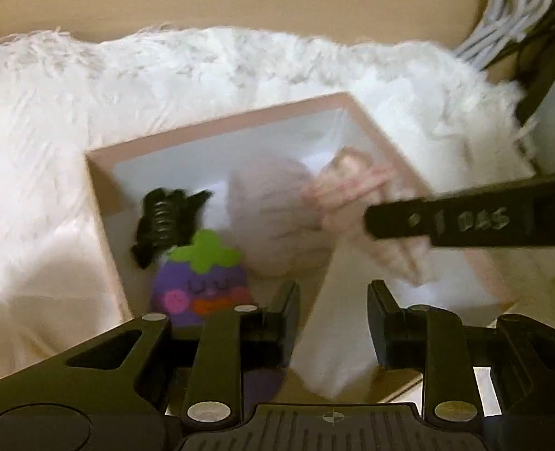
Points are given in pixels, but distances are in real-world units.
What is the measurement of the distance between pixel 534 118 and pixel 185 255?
315 mm

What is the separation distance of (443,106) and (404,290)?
179mm

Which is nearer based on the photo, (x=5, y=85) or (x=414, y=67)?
(x=5, y=85)

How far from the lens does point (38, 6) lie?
235 millimetres

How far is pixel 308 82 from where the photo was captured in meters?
0.313

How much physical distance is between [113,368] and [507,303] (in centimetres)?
20.3

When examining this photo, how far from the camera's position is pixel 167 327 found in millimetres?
91

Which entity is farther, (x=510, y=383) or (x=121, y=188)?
(x=121, y=188)

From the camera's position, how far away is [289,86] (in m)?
0.308

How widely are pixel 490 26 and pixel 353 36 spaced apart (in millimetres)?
122

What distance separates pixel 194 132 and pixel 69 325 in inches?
5.58

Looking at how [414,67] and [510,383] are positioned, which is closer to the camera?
[510,383]

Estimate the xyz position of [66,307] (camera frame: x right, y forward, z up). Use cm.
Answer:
(-13.0, 23.3, -5.2)

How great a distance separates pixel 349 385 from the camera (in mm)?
223

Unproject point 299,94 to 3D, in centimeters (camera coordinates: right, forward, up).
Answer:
(1.6, 31.2, 9.9)

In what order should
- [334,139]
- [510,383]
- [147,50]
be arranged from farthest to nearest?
1. [334,139]
2. [147,50]
3. [510,383]

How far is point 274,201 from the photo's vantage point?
0.916ft

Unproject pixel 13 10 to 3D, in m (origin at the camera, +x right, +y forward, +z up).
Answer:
(-0.196, 0.229, 0.144)

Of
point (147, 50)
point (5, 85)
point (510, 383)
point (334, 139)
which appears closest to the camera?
point (510, 383)

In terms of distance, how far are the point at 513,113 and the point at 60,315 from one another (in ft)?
1.310

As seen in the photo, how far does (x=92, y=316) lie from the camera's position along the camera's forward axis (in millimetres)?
233

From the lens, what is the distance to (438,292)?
0.817 feet

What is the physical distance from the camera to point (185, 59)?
282mm
